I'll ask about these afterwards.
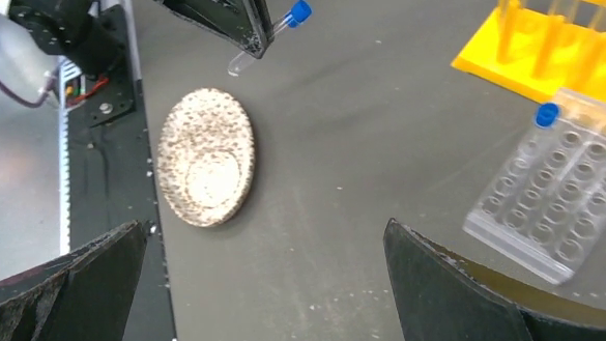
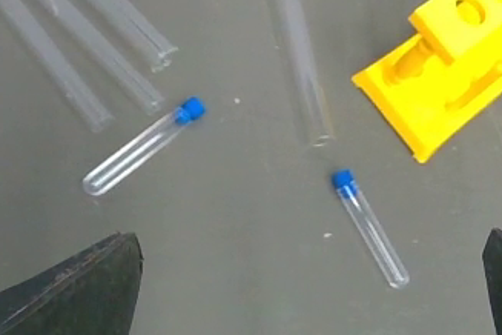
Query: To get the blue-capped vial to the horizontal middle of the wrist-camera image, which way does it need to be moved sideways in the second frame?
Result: right
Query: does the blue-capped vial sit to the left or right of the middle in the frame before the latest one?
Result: right
